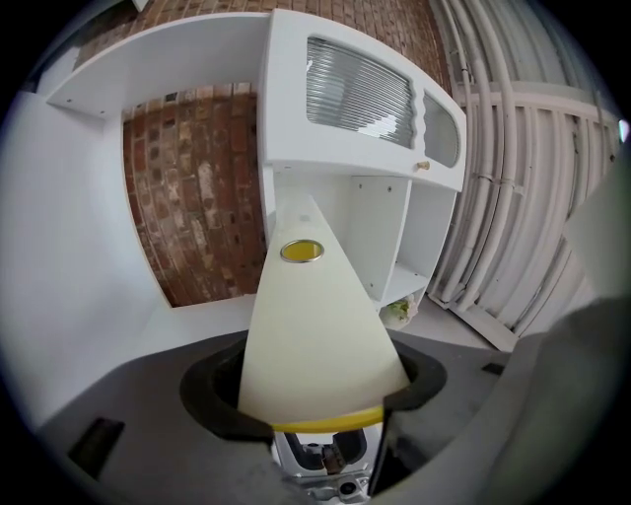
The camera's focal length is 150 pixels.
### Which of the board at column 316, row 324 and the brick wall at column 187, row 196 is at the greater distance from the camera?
brick wall

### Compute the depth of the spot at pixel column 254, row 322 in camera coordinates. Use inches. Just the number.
3.4

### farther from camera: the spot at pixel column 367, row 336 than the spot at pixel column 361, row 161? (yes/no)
no

